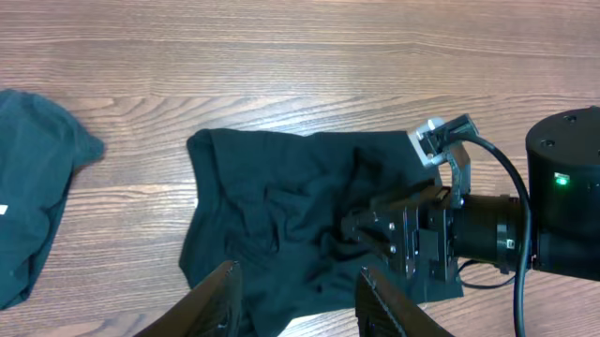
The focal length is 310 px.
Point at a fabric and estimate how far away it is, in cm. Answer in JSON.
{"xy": [282, 182], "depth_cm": 43.2}
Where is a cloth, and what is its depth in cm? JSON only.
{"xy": [49, 145], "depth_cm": 35.3}
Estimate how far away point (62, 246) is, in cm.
36.8
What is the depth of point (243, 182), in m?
0.416
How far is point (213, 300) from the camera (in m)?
0.070
